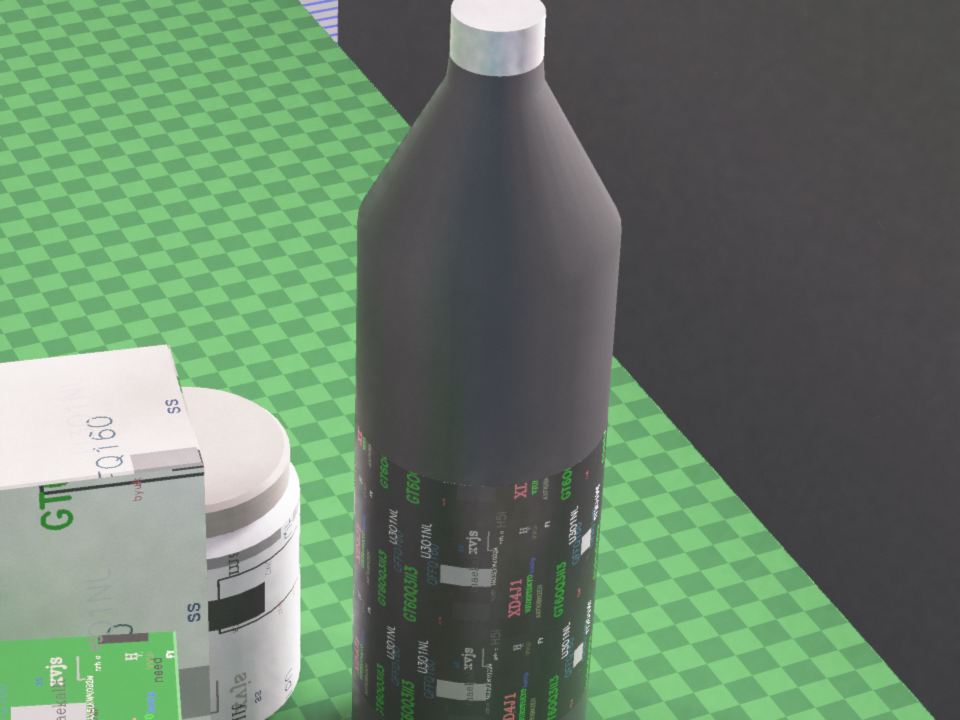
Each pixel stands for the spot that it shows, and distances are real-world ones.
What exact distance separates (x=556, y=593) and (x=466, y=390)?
9.9 cm

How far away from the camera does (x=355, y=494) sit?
3.283 ft

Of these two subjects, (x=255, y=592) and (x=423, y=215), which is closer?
(x=423, y=215)

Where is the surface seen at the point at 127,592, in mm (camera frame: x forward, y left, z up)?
(902, 112, -74)

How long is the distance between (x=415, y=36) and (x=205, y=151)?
46.1 centimetres

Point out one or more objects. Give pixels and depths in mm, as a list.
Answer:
- bottle (482, 394): 932 mm

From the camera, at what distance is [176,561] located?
900 millimetres

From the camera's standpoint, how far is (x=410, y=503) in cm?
96.6

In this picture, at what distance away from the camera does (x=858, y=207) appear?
1396 millimetres

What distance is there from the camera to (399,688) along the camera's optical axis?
1.014 metres

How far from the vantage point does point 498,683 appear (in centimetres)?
100.3

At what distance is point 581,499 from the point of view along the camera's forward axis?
3.208ft

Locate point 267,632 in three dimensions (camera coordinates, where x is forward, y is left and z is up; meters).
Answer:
(1.053, 0.079, -0.101)

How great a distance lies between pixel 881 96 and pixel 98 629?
0.584 metres

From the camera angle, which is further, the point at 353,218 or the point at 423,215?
the point at 353,218

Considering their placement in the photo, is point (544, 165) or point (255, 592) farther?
point (255, 592)

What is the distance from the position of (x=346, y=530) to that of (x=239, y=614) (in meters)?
0.150

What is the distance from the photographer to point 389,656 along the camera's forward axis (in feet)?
3.315
